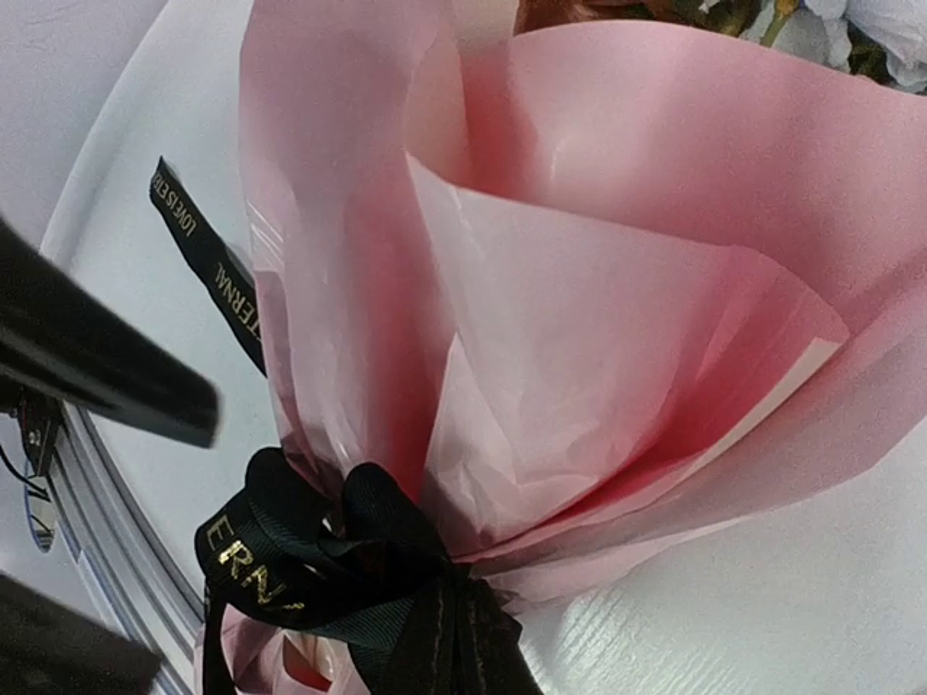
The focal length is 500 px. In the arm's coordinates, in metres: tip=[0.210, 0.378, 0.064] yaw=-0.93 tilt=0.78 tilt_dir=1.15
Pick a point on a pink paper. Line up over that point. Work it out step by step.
Pink paper: at (609, 319)
Going straight down, the gripper lands at: (464, 598)
Error right in the image ≈ 0.034 m
Error up in the image ≈ 0.048 m
Image right, in the arm's axes = (cos(yaw), sin(yaw)) = (cos(-0.93), sin(-0.93)) = (0.598, -0.802)
Image up, in the arm's axes = (-sin(yaw), cos(yaw)) = (0.802, 0.598)
Move = error right · image right + error up · image up = 0.034 · (0.598, -0.802) + 0.048 · (0.802, 0.598) = (0.059, 0.001) m
New position = tip + move = (0.210, 0.378) + (0.059, 0.001) = (0.269, 0.379) m
Distance to move = √(0.059² + 0.001²) = 0.059 m
Lined up to begin with (within 0.02 m)? 0.059 ≥ 0.02, so no
